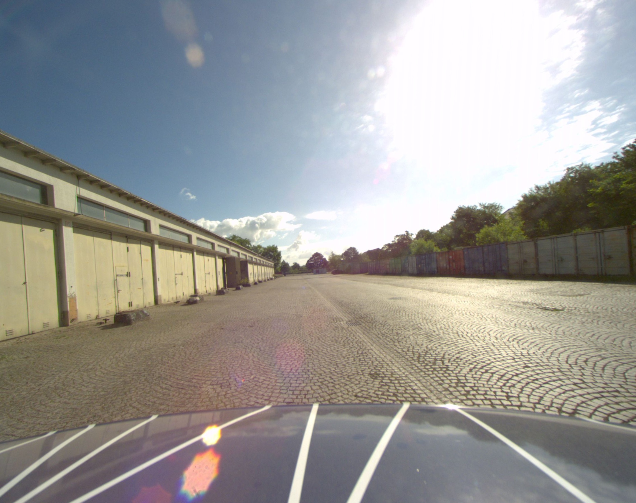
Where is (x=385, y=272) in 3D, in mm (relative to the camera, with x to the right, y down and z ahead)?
(12010, 3883, 47475)

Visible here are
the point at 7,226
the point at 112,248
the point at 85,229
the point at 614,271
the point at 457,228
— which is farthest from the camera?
the point at 457,228

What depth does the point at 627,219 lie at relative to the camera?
1043 inches

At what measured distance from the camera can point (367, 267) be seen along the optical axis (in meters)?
64.7

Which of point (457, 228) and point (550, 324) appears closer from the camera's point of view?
point (550, 324)

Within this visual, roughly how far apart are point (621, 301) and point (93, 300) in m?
19.1

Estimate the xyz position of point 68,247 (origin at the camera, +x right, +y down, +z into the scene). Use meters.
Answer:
(-8.77, -0.12, 9.40)

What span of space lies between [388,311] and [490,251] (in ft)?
55.1

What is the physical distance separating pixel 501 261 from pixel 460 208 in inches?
1624

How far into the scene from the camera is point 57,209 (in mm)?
9105

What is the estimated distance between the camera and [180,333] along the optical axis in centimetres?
789

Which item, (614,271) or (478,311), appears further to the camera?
(614,271)

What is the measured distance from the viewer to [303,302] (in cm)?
1448

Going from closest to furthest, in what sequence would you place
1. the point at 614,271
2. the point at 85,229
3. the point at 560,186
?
the point at 85,229 → the point at 614,271 → the point at 560,186

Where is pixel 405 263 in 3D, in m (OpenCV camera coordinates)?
(12.74, 1.81, 38.89)

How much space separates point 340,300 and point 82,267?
11.5m

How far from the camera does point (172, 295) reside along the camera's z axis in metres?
17.0

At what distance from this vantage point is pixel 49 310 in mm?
8534

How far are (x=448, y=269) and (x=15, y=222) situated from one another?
3062cm

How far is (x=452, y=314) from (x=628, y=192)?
104 ft

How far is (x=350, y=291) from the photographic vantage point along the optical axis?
1975 cm

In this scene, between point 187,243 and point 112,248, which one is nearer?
point 112,248

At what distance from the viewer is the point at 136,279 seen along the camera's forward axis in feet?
43.8
